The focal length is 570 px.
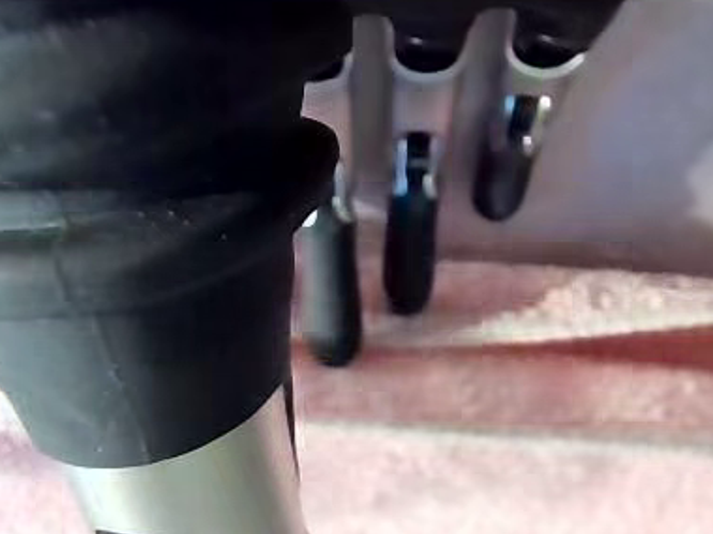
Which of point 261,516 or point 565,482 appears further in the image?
point 565,482

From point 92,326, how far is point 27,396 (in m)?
0.016

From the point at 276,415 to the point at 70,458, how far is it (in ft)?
0.090

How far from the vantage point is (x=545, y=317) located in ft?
0.493

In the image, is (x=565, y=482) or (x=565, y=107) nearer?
(x=565, y=107)

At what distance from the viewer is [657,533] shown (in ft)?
0.611

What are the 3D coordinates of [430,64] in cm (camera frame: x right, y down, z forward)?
(1.4, -4.0, 10.9)

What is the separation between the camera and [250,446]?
84mm

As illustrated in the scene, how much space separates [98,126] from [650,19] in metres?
0.101

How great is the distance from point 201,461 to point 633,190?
11.6cm

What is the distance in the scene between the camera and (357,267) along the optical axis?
5.54 inches

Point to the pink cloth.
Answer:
(637, 400)

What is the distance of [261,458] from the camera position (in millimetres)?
87

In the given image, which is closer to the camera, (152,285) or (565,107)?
(152,285)

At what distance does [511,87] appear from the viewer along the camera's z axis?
117mm

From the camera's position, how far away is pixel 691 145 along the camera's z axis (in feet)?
0.425

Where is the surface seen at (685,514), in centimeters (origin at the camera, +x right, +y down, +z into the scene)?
(10.3, 7.8, 18.1)

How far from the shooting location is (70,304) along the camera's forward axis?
0.062m
